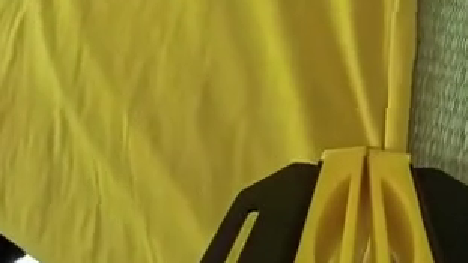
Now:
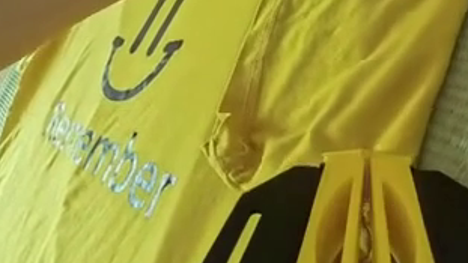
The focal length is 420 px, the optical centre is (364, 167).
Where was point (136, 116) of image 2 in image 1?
out of view
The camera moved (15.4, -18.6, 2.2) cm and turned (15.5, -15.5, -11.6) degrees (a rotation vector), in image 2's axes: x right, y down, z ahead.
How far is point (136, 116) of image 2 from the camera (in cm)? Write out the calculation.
Same point in image 1: out of view, so can't triangulate
Estimated depth ≈ 38.7 cm
